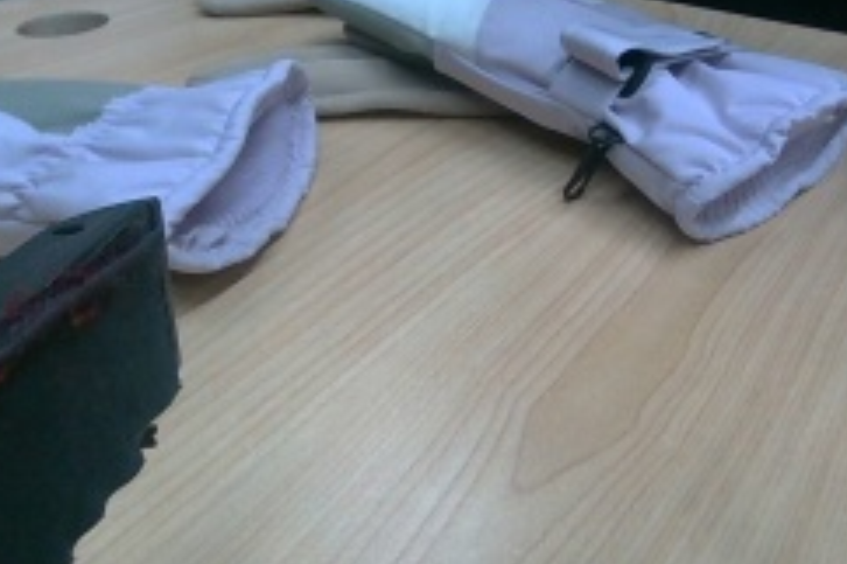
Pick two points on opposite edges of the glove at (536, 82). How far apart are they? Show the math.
Real size ≈ 20.1 cm
Opposite edges: (352, 25), (823, 172)
Apparent size = sqrt((823 - 352)^2 + (172 - 25)^2) = 493 px
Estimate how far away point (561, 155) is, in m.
0.297
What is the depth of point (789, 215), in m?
0.260
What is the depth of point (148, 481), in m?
0.162
